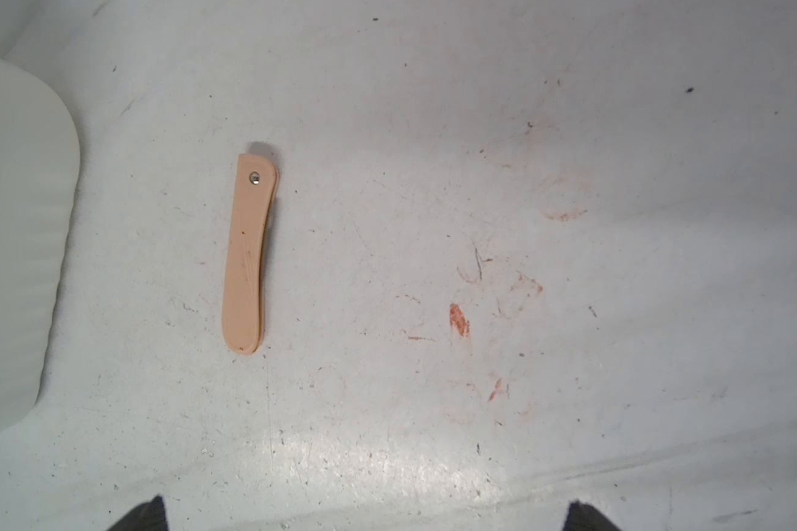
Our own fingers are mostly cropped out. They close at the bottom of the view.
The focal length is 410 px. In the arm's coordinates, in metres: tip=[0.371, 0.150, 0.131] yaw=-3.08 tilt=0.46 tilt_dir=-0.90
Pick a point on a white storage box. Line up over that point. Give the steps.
White storage box: pixel (22, 183)
Spot straight below the gripper: (429, 381)
Gap right in the picture ≈ -0.206 m
Gap up in the picture ≈ 0.092 m
Picture right, in the arm's axes = (cos(yaw), sin(yaw)) = (cos(-3.08), sin(-3.08)) = (-0.998, -0.062)
Picture up, in the arm's axes = (-sin(yaw), cos(yaw)) = (0.062, -0.998)
Move = gap right * picture right + gap up * picture up = -0.206 * (-0.998, -0.062) + 0.092 * (0.062, -0.998) = (0.211, -0.079) m
Goal = tip + move = (0.371, 0.150) + (0.211, -0.079) = (0.582, 0.071) m
Length of the move = sqrt(0.211^2 + (-0.079)^2) = 0.225 m
Lined up before the move (within 0.02 m)? 0.225 >= 0.02, so no
